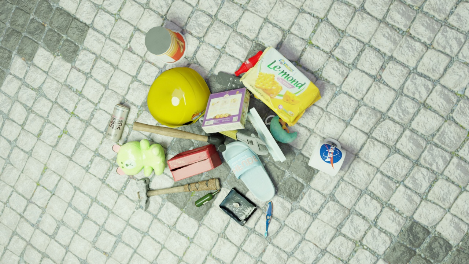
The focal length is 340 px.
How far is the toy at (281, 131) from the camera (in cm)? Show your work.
Opposite edges: (271, 120), (294, 140)
Physical size parallel to the image plane ~ 10.3 cm
Size in pixels = sqrt((294 - 271)**2 + (140 - 120)**2) = 30 px
Distance from the camera = focal length * physical size / size in pixels = 340 * 10.3 / 30 = 116.7 cm
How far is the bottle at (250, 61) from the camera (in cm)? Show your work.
Opposite edges: (234, 73), (262, 52)
Physical size parallel to the image plane ~ 12.3 cm
Size in pixels = sqrt((262 - 234)**2 + (73 - 52)**2) = 35 px
Distance from the camera = focal length * physical size / size in pixels = 340 * 12.3 / 35 = 119.5 cm
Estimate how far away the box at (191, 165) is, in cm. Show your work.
Opposite edges: (170, 169), (218, 153)
Physical size parallel to the image plane ~ 18.0 cm
Size in pixels = sqrt((218 - 170)**2 + (169 - 153)**2) = 51 px
Distance from the camera = focal length * physical size / size in pixels = 340 * 18.0 / 51 = 120.0 cm
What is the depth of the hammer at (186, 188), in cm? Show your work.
Opposite edges: (139, 201), (219, 179)
Physical size parallel to the image plane ~ 30.6 cm
Size in pixels = sqrt((219 - 139)**2 + (201 - 179)**2) = 83 px
Distance from the camera = focal length * physical size / size in pixels = 340 * 30.6 / 83 = 125.3 cm
